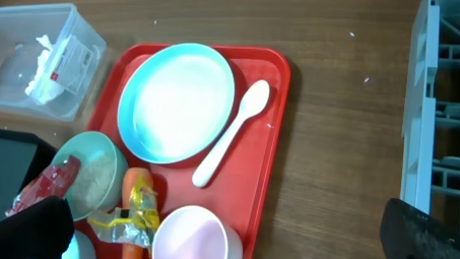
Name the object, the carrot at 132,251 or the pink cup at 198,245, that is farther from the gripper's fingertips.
carrot

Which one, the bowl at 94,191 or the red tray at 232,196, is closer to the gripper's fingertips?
red tray

